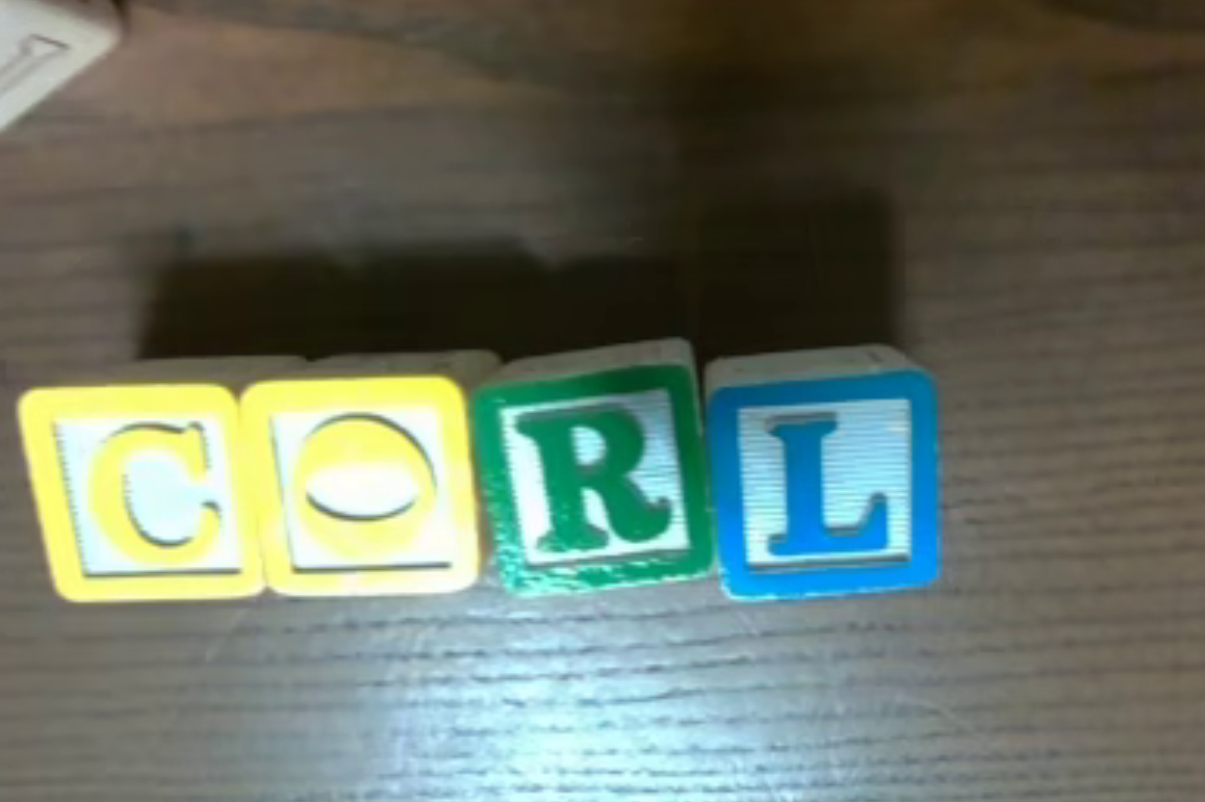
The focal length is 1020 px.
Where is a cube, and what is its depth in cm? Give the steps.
Position in the image: (819, 413)
Opposite edges: (712, 482), (933, 465)
Size in pixels = sqrt((933 - 712)^2 + (482 - 465)^2) = 222 px
Physical size: about 3.0 cm
Depth = focal length * physical size / size in pixels = 1020 * 3.0 / 222 = 13.8 cm
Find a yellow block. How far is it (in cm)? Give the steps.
Position in the image: (354, 441)
Opposite edges: (249, 492), (473, 482)
Size in pixels = sqrt((473 - 249)^2 + (492 - 482)^2) = 224 px
Physical size: about 3.0 cm
Depth = focal length * physical size / size in pixels = 1020 * 3.0 / 224 = 13.7 cm
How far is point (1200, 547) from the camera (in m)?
0.170
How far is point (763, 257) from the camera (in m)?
0.157
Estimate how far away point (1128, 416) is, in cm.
16.4
